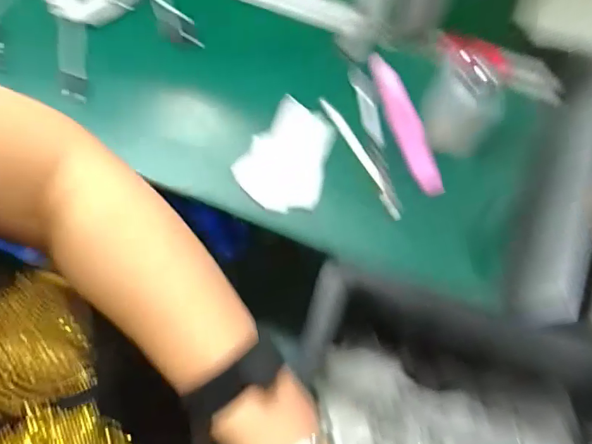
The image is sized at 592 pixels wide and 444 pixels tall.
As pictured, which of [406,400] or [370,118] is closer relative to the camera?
[406,400]

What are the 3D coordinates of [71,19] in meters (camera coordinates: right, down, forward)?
(-0.310, -0.278, 0.615)

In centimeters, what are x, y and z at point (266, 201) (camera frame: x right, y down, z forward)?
(-3.6, -2.5, 54.1)

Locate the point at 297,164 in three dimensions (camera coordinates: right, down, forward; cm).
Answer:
(0.2, -7.0, 53.8)

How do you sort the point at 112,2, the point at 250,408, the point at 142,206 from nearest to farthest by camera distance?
the point at 250,408 → the point at 142,206 → the point at 112,2

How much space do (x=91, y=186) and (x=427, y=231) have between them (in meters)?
0.391

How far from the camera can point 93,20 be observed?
2.026 ft

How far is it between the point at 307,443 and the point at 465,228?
0.359 meters

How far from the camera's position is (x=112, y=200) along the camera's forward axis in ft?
0.819

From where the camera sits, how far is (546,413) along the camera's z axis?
1.686 ft

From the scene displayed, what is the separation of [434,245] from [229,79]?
0.375 m

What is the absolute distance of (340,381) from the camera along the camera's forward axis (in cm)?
49.8

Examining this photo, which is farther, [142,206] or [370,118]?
[370,118]

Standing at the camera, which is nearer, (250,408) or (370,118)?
(250,408)

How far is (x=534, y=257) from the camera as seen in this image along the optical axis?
50.5 centimetres

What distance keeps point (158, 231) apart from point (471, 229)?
388mm

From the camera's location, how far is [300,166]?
53.8 centimetres

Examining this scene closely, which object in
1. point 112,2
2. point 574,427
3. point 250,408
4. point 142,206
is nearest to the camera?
point 250,408

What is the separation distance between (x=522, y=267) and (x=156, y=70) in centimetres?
55.9

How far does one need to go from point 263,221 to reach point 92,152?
0.993 feet

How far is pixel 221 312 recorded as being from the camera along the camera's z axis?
0.262 metres

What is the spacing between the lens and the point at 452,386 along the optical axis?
0.537 meters

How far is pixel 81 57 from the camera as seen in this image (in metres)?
0.630
